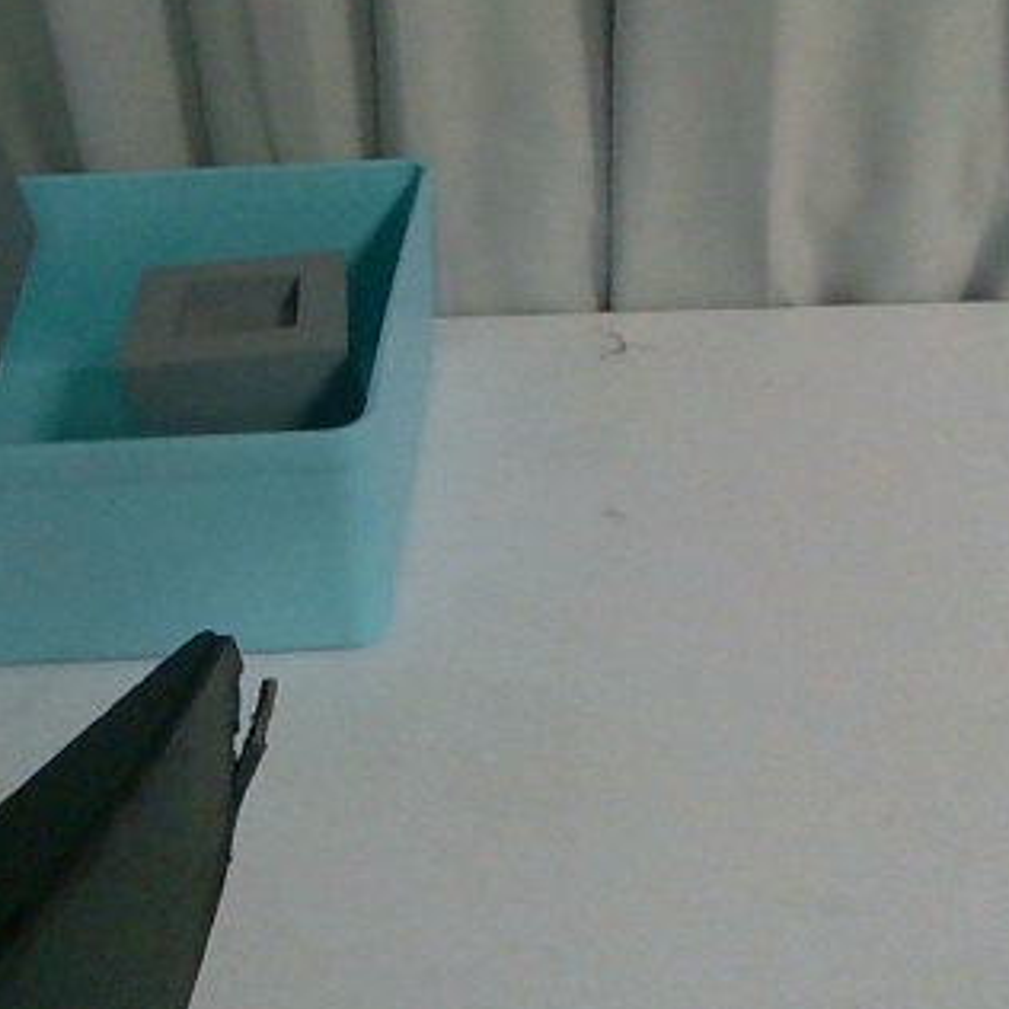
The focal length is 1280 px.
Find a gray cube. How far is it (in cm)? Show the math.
Location: (234, 343)
Opposite edges: (123, 353), (349, 337)
Size in the image = sqrt((349 - 123)**2 + (353 - 337)**2) = 227 px
True size ~ 8.7 cm
Distance from the camera = focal length * true size / size in the image = 1280 * 8.7 / 227 = 49.1 cm
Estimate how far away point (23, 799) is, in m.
0.078
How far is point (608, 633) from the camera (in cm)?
47.8
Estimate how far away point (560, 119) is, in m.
0.632
